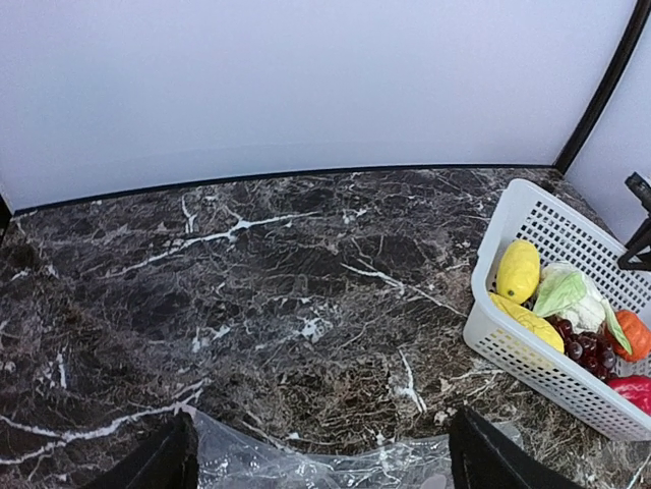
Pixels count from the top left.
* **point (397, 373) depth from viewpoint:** 32.9 cm
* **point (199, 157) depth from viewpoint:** 47.3 cm
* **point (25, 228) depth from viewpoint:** 37.1 cm
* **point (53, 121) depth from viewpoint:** 34.7 cm
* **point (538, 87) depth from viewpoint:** 54.1 cm
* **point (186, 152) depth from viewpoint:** 45.8 cm
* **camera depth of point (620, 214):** 59.7 cm
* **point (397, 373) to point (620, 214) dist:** 71.3 cm
